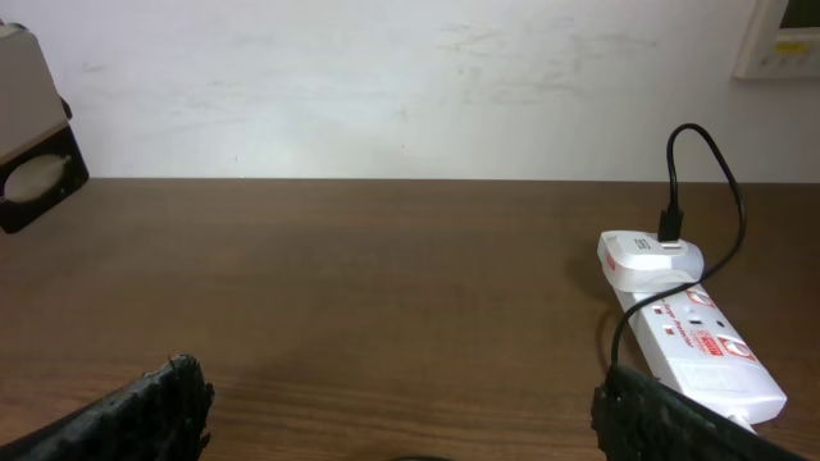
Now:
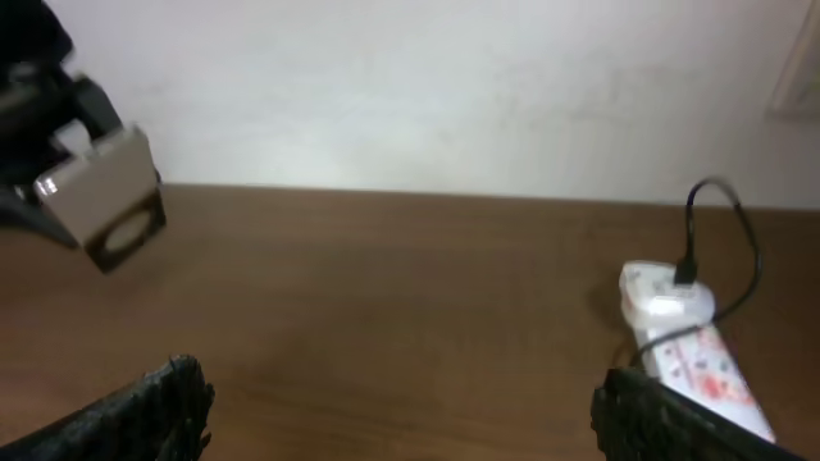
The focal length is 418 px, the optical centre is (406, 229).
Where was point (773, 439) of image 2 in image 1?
[783, 400]
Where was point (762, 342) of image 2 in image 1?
[753, 302]
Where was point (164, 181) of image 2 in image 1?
[102, 175]
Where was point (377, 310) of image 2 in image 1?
[332, 292]
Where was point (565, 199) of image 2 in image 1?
[534, 181]
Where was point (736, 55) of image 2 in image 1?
[696, 21]
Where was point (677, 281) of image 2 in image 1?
[660, 238]
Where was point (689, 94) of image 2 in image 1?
[653, 63]
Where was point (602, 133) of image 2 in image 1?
[569, 108]
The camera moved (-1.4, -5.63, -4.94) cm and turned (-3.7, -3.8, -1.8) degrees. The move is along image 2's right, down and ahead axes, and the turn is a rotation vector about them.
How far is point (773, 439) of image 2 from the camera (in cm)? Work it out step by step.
Same point in image 1: (783, 400)
Lens distortion: small
With the camera's turn undone = (783, 400) rotated by (3.7, 3.8, 1.8) degrees = (820, 392)
Shift in x = 820 - 773 = 47 px
Pixels from centre = 820 - 406 = 414 px
Depth = (focal length * move right - pixels from centre * move ahead) / shift = (418 * (-1.4) - 414 * (-4.94)) / 47 = (-585.2 - (-2045.16)) / 47 = 1459.96 / 47 = 31.1 cm
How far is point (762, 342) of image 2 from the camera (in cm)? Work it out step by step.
Same point in image 1: (753, 302)
Lens distortion: small
With the camera's turn undone = (753, 302) rotated by (3.7, 3.8, 1.8) degrees = (796, 290)
Shift in y = 290 - 342 = -52 px
Pixels from centre = 290 - 229 = 61 px
Depth = (focal length * move down - pixels from centre * move ahead) / shift = (418 * (-5.63) - 61 * (-4.94)) / (-52) = (-2353.34 - (-301.34)) / (-52) = -2052 / (-52) = 39.5 cm
